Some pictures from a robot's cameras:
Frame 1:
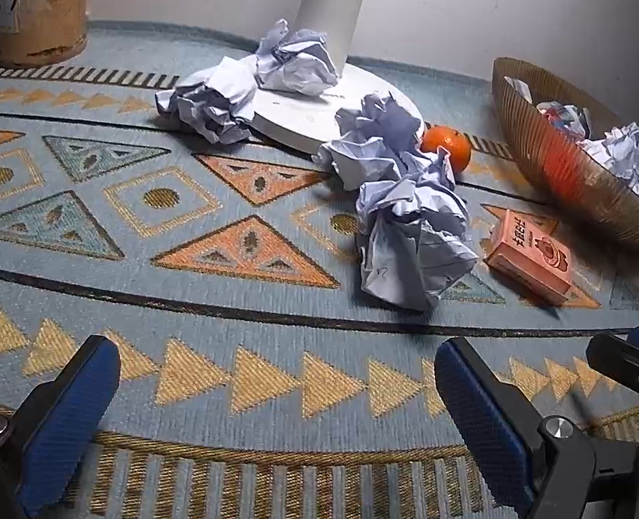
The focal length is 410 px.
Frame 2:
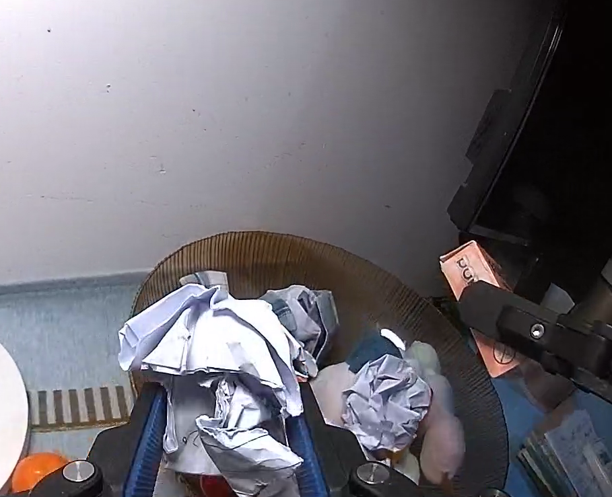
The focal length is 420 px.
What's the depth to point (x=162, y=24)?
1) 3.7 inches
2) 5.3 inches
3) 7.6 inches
3) 7.6 inches

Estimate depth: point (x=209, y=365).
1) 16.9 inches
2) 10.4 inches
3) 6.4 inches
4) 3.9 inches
4) 3.9 inches

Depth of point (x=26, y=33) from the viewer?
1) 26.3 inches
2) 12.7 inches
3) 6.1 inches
3) 6.1 inches

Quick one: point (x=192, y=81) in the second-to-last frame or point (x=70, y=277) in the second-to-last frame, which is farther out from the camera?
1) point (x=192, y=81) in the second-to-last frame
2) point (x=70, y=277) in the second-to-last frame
1) point (x=192, y=81) in the second-to-last frame

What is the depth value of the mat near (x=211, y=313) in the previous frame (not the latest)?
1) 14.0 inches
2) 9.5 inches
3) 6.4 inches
3) 6.4 inches

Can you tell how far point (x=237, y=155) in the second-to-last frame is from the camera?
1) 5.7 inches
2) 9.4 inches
2) 9.4 inches

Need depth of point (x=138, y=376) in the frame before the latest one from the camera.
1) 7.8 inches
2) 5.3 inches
2) 5.3 inches

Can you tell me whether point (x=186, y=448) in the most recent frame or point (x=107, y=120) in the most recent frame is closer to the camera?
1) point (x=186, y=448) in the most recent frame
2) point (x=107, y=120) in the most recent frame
1) point (x=186, y=448) in the most recent frame

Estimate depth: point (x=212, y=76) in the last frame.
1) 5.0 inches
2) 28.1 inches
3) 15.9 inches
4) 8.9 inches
4) 8.9 inches

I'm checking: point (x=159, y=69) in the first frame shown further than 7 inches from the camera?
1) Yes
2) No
1) Yes

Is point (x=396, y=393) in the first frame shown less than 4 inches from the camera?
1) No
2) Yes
1) No

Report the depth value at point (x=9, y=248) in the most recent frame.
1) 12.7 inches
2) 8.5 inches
2) 8.5 inches

